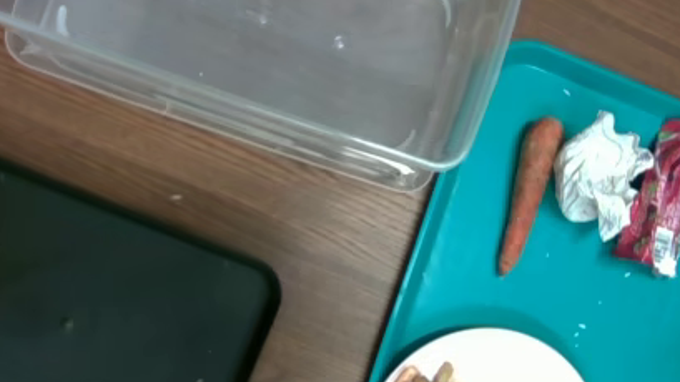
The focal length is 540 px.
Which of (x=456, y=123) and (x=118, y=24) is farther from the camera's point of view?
(x=118, y=24)

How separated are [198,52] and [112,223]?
0.140 m

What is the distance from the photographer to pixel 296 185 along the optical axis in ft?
1.354

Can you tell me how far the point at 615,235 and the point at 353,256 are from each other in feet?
0.710

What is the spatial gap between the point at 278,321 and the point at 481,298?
0.514ft

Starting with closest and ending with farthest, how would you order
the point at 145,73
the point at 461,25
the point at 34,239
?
the point at 145,73 < the point at 34,239 < the point at 461,25

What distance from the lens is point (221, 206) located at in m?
0.407

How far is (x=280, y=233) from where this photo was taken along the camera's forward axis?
0.408 meters

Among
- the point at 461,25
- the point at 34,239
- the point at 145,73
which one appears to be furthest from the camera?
the point at 461,25

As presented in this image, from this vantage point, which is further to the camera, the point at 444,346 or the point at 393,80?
the point at 393,80

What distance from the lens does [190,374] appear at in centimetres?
39.0

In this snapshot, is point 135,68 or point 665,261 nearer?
point 135,68

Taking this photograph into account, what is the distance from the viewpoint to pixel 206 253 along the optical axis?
0.400 m

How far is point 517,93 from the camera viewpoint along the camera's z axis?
0.432 meters

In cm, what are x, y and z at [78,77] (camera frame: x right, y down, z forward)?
(-18.6, -8.1, 40.5)

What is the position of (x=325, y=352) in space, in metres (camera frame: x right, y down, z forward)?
(-0.011, 0.122, 0.401)

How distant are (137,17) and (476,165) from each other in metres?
0.277

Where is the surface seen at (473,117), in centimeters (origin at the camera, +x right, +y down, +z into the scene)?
(8.0, -4.4, 32.1)

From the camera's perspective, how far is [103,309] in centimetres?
39.0

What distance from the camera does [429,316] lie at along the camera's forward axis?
0.407m

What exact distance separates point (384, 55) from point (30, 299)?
0.312 meters

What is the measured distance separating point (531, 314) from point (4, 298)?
1.265 ft

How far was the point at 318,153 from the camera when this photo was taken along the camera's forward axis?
16.30 inches
